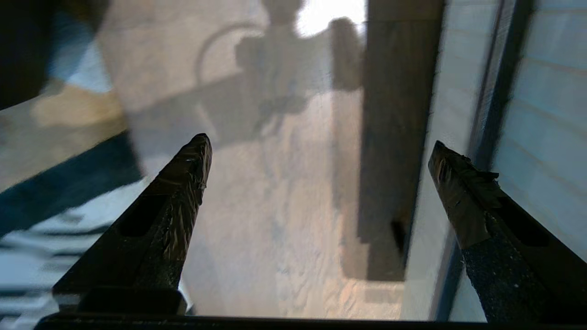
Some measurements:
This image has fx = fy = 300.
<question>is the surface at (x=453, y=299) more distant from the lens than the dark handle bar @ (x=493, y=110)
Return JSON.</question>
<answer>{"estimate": true}</answer>
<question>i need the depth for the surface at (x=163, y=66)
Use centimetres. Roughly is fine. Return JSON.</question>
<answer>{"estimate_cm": 43}</answer>
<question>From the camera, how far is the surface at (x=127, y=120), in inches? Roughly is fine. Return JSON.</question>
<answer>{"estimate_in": 19}</answer>
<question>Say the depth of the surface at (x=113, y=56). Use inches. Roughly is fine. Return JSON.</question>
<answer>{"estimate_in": 17}</answer>
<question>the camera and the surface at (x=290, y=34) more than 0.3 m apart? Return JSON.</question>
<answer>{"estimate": true}</answer>
